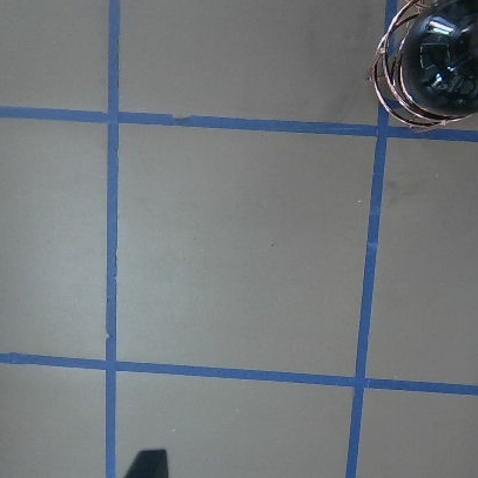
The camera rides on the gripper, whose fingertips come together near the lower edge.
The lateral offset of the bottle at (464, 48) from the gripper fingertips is 7.8 centimetres to the right.
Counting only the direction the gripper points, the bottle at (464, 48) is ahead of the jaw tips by 13.7 centimetres.
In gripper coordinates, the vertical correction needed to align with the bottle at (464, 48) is 15.5 centimetres up.
